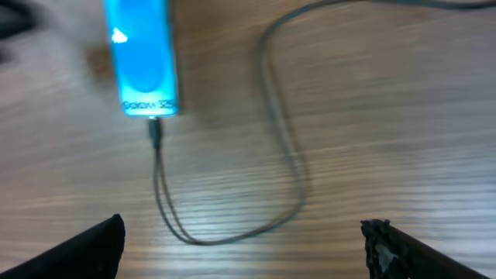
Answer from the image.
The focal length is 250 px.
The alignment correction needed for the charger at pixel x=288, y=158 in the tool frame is 4.3 cm to the right and 5.3 cm down.
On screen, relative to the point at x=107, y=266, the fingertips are higher.
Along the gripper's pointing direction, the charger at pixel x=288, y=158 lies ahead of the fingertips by 15.1 cm.
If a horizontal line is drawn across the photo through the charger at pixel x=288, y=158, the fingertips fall below it.
